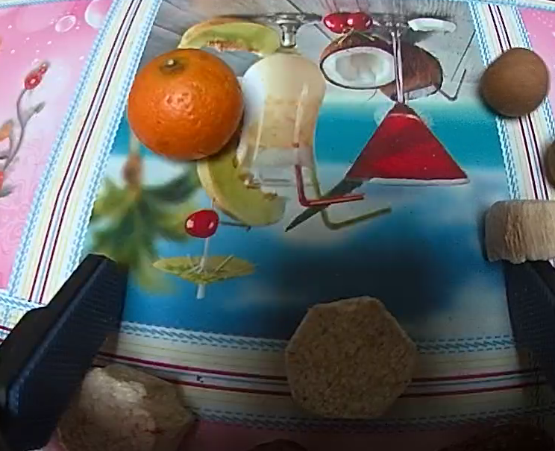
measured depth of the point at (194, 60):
0.11 metres.
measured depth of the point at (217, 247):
0.12 metres.
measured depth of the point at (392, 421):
0.10 metres.
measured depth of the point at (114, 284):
0.11 metres.
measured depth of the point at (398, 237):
0.12 metres.
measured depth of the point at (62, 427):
0.09 metres.
